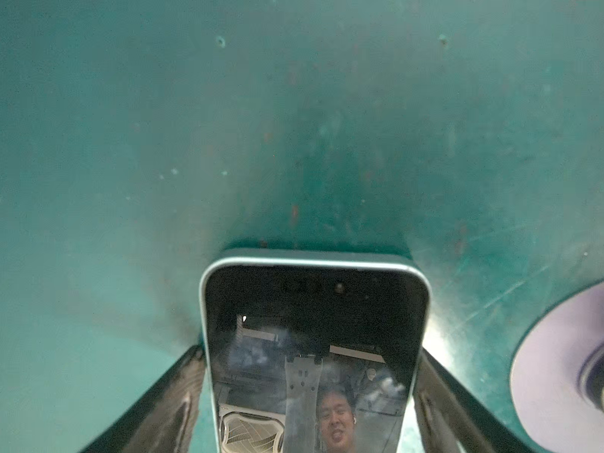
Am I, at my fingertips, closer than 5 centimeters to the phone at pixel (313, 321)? yes
